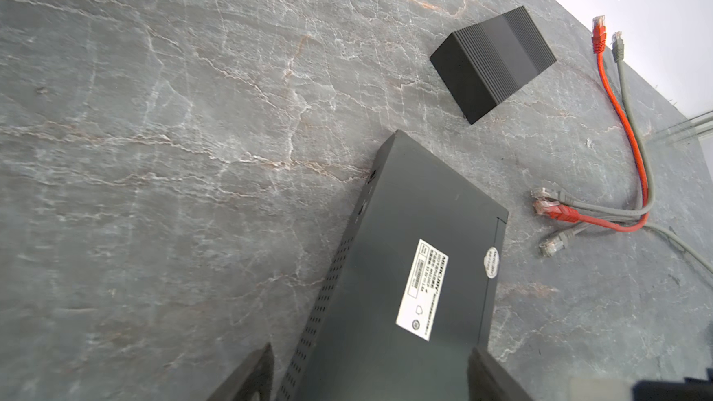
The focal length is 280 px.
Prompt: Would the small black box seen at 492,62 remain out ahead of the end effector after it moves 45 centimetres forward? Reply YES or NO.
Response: NO.

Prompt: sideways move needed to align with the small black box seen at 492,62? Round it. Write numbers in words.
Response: Eleven centimetres right.

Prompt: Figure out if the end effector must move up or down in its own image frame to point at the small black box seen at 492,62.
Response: Up.

